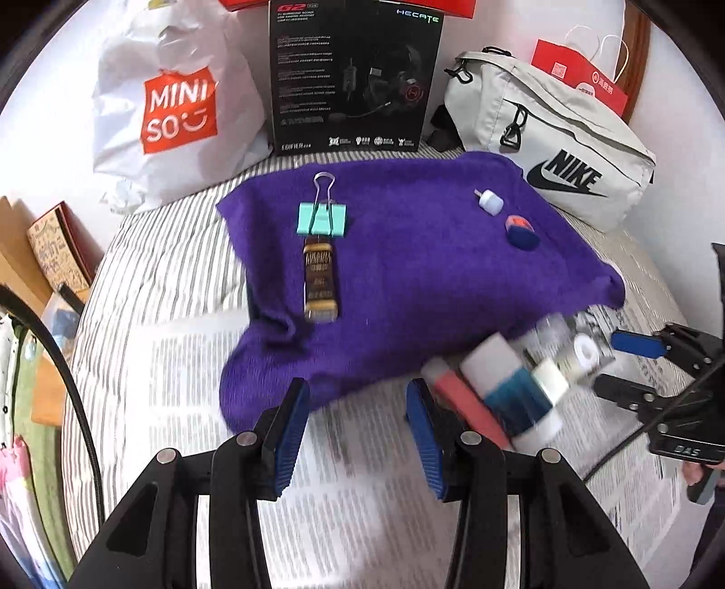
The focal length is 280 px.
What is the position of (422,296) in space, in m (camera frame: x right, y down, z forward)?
(0.049, -0.014, 0.206)

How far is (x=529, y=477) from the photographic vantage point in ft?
0.200

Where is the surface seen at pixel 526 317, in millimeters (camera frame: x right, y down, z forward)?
(141, 2, 202)

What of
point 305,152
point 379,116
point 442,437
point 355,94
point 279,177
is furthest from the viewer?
point 305,152

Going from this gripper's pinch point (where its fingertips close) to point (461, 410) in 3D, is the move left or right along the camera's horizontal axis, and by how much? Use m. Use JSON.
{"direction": "right", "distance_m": 0.063}

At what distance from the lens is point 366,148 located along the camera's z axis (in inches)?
13.65

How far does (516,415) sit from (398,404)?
0.075 m

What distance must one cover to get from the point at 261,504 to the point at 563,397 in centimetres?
22.5

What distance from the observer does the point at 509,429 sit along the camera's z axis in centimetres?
14.1

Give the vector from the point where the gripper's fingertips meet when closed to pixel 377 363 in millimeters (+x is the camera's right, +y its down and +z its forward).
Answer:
(11, -9, 18)

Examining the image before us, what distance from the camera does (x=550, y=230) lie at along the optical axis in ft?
0.854

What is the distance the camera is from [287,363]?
139mm

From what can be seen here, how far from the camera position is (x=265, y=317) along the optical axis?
163 mm

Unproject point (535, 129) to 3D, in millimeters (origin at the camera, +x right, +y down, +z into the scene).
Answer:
(234, -245, 251)

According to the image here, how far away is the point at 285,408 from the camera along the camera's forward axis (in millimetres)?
93

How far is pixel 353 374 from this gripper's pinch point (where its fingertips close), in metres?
0.019

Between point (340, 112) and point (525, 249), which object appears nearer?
point (525, 249)

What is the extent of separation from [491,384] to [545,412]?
1.57 inches

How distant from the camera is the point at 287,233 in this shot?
0.773ft

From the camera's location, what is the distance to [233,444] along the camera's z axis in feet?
0.233

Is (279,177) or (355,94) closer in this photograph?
(279,177)

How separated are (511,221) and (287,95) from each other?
11.84 inches

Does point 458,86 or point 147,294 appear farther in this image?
point 458,86

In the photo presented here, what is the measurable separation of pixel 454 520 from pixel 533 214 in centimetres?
33.0

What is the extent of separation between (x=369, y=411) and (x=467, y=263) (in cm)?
15.3

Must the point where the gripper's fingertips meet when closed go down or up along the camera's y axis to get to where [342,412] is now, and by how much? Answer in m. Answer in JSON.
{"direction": "down", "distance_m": 0.025}

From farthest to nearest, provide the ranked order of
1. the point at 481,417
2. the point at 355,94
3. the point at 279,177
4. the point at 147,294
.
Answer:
1. the point at 355,94
2. the point at 279,177
3. the point at 147,294
4. the point at 481,417
